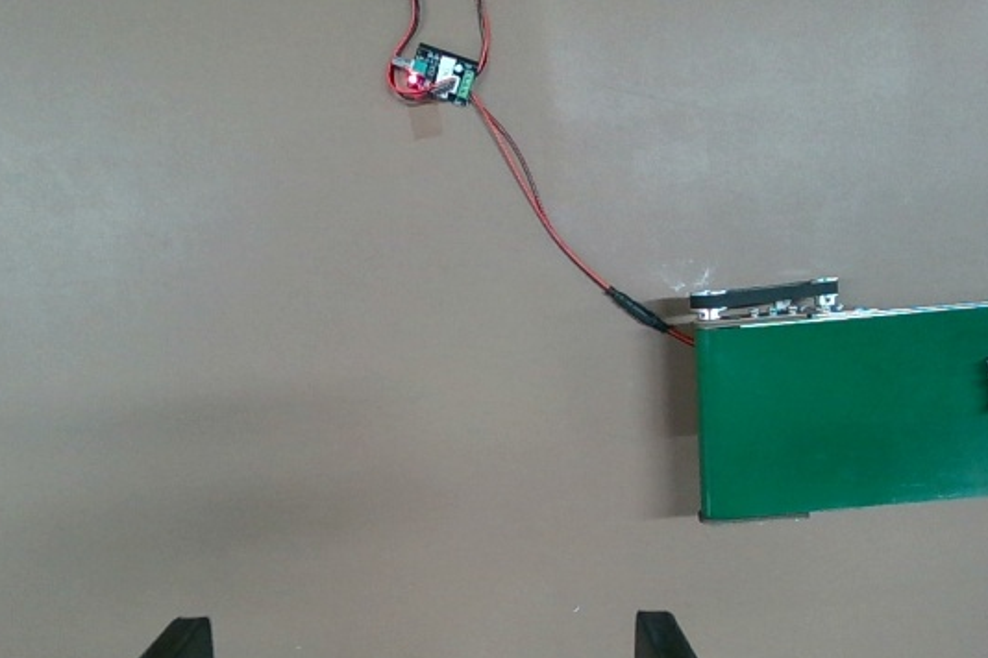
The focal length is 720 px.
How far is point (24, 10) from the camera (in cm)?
55.6
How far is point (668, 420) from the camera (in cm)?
60.8
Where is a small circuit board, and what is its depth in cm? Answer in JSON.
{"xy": [437, 71], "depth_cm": 55.5}
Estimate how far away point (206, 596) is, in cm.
63.2
